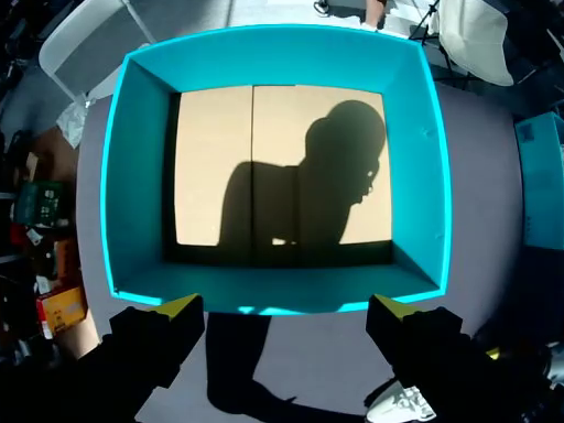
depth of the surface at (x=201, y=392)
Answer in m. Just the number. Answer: 0.343
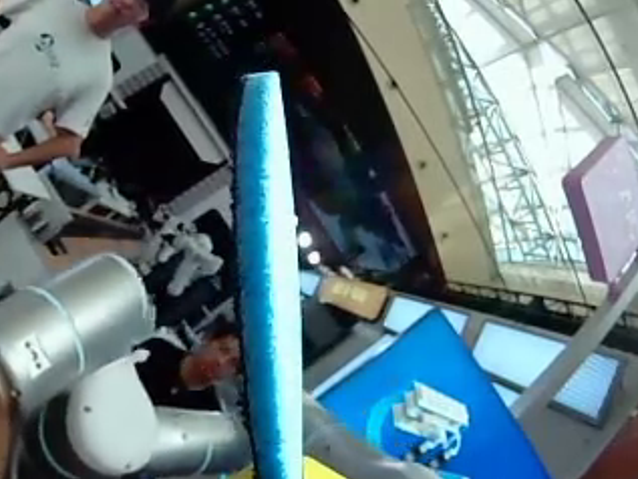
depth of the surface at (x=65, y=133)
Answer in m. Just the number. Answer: 1.237
